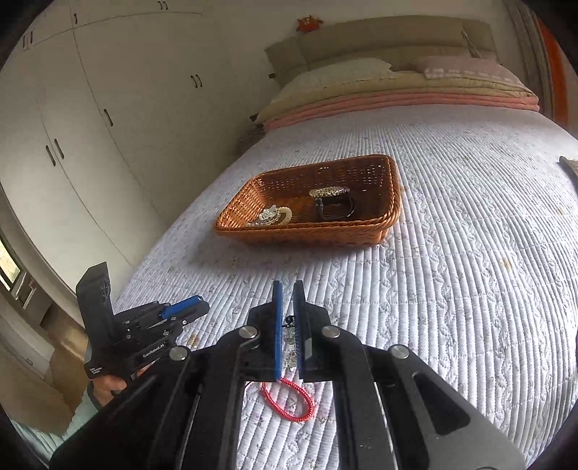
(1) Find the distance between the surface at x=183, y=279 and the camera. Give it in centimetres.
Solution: roughly 38.6 cm
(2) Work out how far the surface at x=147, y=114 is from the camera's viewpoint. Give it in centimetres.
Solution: roughly 107.1 cm
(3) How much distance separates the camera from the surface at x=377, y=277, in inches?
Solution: roughly 10.0 in
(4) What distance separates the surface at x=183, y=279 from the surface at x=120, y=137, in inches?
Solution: roughly 45.4 in
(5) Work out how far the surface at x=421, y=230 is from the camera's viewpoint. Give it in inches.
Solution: roughly 10.9 in
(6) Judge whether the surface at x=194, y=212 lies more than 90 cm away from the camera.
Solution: nope
